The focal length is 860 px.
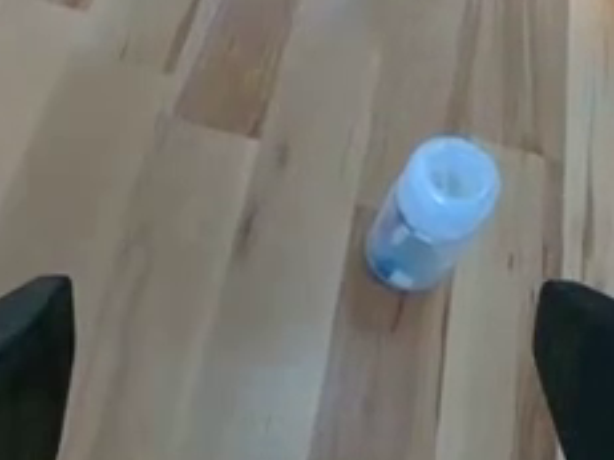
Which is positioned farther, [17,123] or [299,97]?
[299,97]

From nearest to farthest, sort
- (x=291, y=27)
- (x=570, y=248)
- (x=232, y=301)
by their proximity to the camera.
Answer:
1. (x=232, y=301)
2. (x=570, y=248)
3. (x=291, y=27)

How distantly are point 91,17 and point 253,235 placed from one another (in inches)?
5.14

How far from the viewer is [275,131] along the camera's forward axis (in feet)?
1.224

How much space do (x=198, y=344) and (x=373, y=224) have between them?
0.083 metres

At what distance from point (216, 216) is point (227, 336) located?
0.051 meters

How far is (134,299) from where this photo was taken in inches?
12.85

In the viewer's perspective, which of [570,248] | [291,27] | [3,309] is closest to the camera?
[3,309]

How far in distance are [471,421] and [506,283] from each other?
61 millimetres

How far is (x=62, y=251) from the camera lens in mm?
329

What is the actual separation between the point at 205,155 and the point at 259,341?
0.084 meters

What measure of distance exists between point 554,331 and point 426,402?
23.1cm

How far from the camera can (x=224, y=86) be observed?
380 millimetres

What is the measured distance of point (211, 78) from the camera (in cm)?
38.0

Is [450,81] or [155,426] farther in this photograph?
[450,81]

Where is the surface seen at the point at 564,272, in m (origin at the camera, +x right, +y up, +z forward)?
(0.106, -0.017, 0.367)

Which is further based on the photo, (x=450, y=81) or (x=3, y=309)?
(x=450, y=81)

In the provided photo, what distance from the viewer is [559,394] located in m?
0.104

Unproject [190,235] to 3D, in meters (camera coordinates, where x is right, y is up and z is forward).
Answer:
(-0.047, -0.002, 0.343)

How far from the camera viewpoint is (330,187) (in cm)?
36.5

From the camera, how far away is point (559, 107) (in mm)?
410

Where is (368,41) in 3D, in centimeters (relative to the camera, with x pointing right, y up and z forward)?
(2.8, 9.0, 40.7)

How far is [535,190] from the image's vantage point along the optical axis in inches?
15.14
